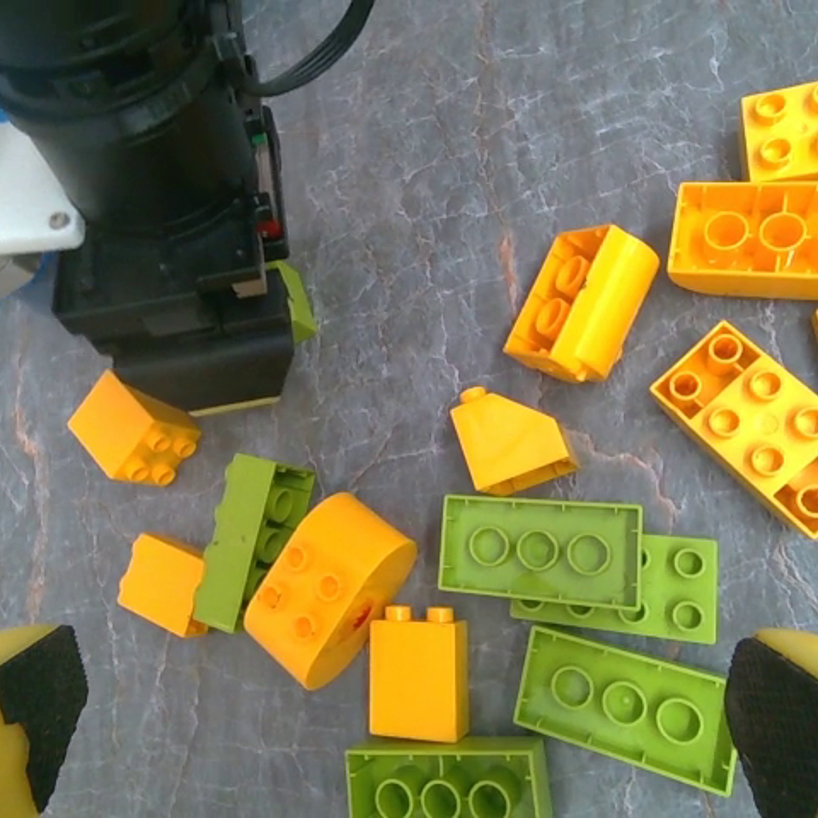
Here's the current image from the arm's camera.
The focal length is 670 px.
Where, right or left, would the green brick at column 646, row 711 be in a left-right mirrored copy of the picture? Left.
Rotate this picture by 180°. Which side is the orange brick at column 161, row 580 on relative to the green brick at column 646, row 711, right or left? Right.
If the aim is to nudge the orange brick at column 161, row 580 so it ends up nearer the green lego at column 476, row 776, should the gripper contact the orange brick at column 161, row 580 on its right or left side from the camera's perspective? Left.
